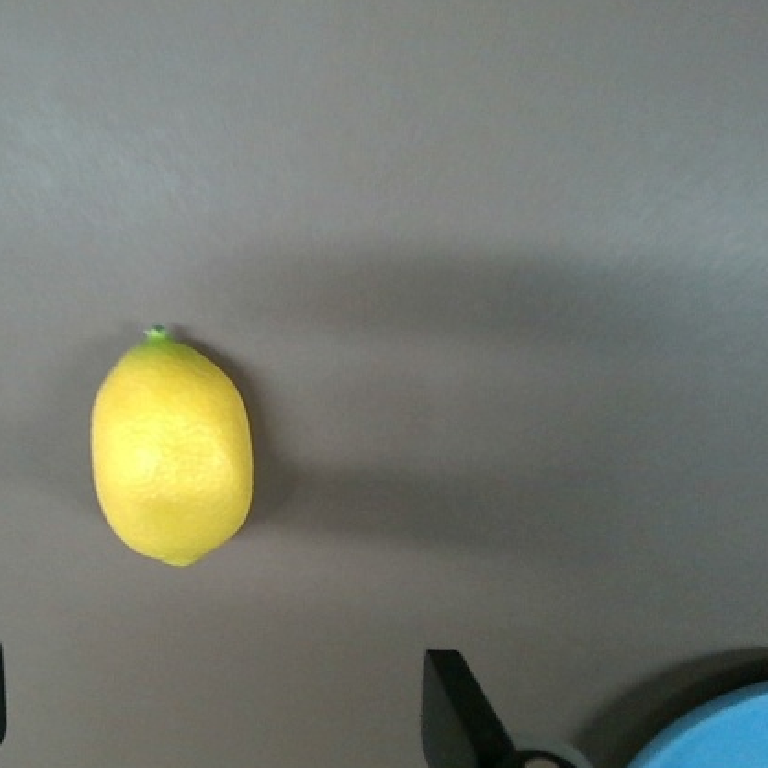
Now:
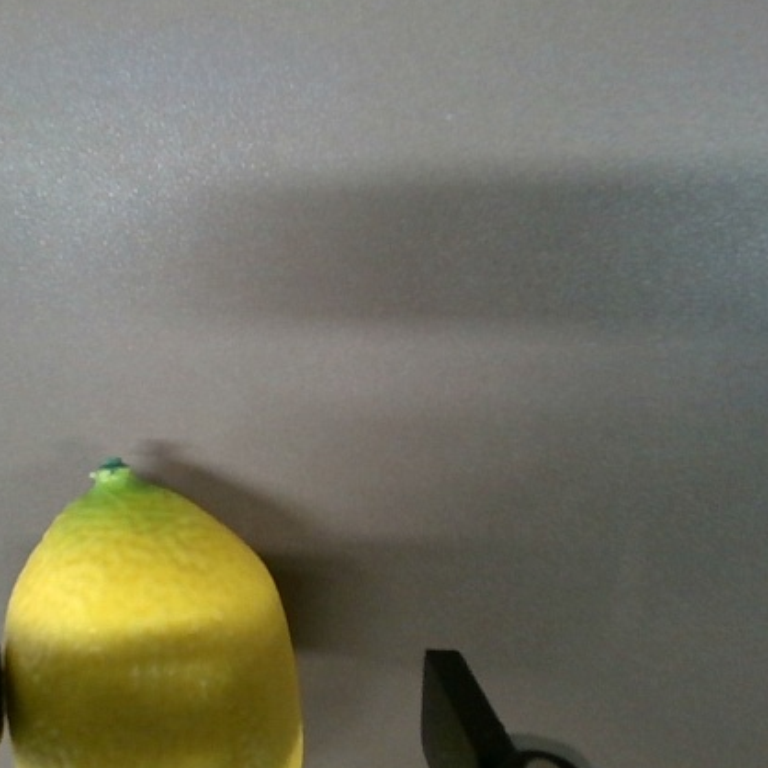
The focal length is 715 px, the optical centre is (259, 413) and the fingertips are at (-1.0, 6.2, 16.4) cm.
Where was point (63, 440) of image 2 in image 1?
[121, 320]
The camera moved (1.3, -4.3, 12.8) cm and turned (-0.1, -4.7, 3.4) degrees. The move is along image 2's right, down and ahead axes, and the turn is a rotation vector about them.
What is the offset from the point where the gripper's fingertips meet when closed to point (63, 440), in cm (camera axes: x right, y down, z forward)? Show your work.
Same point in image 1: (121, 320)
Lens distortion: small
With the camera's turn undone = (121, 320) rotated by (0.1, 4.7, -3.4) degrees = (176, 326)
Disparity in y = 326 - 440 = -114 px
Pixels from centre = 326 - 413 = -87 px
Depth = (focal length · move down - pixels from centre · move ahead) / disparity = (715 · (-4.3) - (-87) · 12.8) / (-114) = (-3074.5 - (-1113.6)) / (-114) = -1960.9 / (-114) = 17.2 cm
Right of the camera = (x - centre x) · depth / focal length = (63 - 259) · 17.2 / 715 = -4.7 cm
Down from the camera = (y - centre y) · depth / focal length = (440 - 413) · 17.2 / 715 = 0.6 cm
Offset = (right, down, depth) - fingertips = (-4.7, 0.6, 17.2) - (-1.0, 6.2, 16.4) = (-3.7, -5.6, 0.8) cm
If I closed now, would that point be between the fingertips? no
